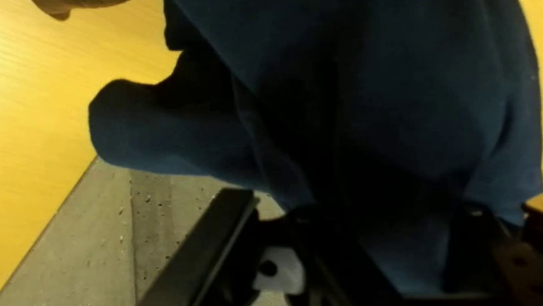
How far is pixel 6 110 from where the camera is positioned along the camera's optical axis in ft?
1.398

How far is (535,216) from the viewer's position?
12.2 centimetres

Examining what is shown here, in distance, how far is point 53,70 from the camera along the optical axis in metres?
0.406

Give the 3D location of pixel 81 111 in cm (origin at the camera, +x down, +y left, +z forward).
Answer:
(-3.8, 17.3, 44.3)

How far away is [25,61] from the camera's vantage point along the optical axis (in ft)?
1.297

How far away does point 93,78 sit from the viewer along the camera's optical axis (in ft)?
1.374

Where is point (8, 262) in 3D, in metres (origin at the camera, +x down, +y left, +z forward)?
(0.128, 0.305, 0.574)

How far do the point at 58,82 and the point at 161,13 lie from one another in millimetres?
111

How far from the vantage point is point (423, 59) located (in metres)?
0.117

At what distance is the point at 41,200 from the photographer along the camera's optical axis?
514 millimetres

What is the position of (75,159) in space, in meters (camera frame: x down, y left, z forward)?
(0.006, 0.195, 0.482)

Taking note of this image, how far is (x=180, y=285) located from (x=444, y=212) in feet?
0.254

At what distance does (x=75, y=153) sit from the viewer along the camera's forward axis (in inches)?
18.71

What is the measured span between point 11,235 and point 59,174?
0.363ft

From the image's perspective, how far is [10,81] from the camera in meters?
0.407

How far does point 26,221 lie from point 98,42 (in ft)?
0.809
